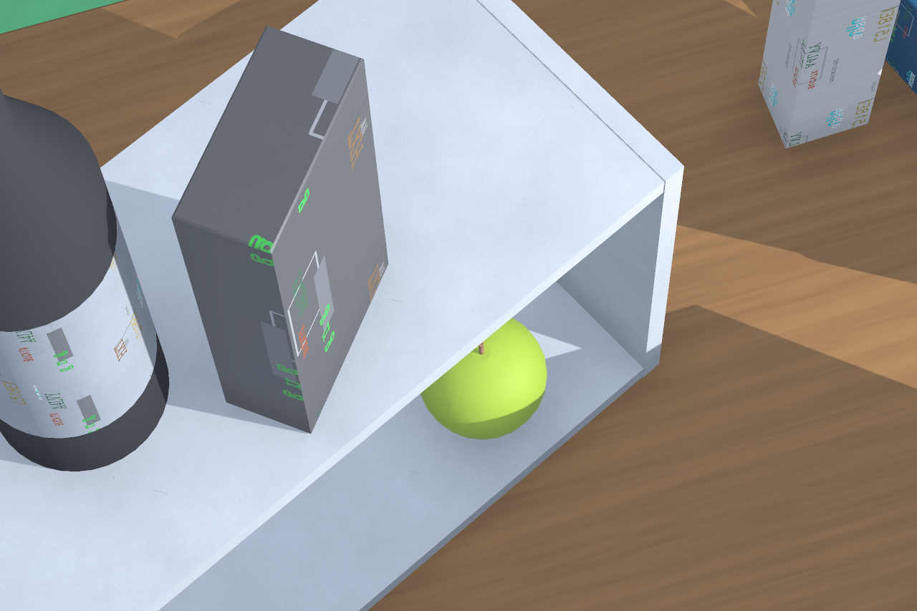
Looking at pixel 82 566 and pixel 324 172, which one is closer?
pixel 324 172

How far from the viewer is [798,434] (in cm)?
130.5

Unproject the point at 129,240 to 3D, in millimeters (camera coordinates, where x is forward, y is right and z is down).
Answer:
(1104, -143, -28)

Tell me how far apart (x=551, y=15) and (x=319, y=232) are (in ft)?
1.577

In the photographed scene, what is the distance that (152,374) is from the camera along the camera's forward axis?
3.406ft

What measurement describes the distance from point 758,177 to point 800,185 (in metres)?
0.023

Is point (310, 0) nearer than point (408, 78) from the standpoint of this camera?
No

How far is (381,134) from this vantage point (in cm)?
112.2

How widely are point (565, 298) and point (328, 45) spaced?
0.805ft

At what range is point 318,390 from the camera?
3.444ft

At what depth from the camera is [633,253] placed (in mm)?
1205

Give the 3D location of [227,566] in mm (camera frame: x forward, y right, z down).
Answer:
(1272, -116, 131)

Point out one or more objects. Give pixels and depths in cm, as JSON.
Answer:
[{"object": "box", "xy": [286, 227], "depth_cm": 90.7}]

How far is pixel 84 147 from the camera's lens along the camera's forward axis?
90.7 cm

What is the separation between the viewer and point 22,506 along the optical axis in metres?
1.057

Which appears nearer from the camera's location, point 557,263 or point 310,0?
point 557,263

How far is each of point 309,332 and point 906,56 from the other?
494mm

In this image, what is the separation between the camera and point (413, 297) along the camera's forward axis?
1090 millimetres
